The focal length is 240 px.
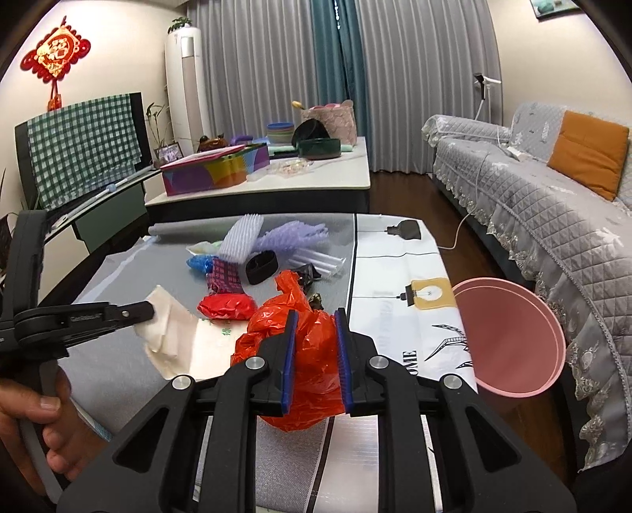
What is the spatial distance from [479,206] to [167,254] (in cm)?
114.0

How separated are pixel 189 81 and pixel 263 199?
2016 millimetres

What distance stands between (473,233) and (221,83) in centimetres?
252.3

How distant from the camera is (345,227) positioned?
0.446m

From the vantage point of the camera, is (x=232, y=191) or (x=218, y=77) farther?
(x=218, y=77)

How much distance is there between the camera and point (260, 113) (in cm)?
200.2

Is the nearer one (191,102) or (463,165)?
(463,165)

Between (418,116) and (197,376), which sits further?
(418,116)

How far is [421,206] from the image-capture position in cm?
138.5

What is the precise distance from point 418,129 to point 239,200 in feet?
6.702

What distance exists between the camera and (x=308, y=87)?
1.798m

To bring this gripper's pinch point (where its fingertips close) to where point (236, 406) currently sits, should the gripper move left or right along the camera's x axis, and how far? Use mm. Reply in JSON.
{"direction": "left", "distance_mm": 24}

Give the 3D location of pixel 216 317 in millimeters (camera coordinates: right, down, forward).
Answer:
(-115, 67, 258)

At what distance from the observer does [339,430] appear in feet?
0.575

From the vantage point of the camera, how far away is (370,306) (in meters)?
0.305

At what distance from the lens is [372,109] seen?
181.1 cm

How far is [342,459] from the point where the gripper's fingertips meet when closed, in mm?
135

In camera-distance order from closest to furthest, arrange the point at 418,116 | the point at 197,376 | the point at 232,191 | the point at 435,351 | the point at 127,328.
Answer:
the point at 197,376, the point at 435,351, the point at 127,328, the point at 232,191, the point at 418,116

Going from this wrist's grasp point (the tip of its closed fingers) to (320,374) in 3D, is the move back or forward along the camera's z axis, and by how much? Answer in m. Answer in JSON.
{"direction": "back", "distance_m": 0.024}

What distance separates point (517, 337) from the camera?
339 mm

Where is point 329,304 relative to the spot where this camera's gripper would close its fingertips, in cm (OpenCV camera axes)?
(1.7, 2.4, 19.1)

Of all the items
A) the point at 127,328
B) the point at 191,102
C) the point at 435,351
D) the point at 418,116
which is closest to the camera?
the point at 435,351

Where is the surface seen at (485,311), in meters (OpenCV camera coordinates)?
(0.334, 0.103, 0.386)

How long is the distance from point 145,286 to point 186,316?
0.236 meters

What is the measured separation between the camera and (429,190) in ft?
5.431

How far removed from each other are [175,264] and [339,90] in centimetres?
204.8

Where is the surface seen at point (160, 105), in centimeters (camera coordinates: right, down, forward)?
(-137.1, -135.7, 149.3)
